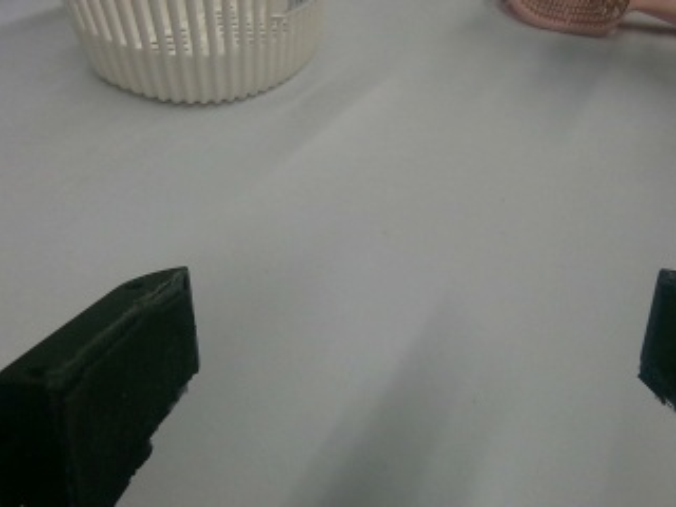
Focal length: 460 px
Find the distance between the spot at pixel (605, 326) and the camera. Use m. The depth is 0.197 m.
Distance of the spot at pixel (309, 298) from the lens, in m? Around 0.193 m.
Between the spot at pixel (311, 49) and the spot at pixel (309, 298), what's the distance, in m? 0.181 m or so.
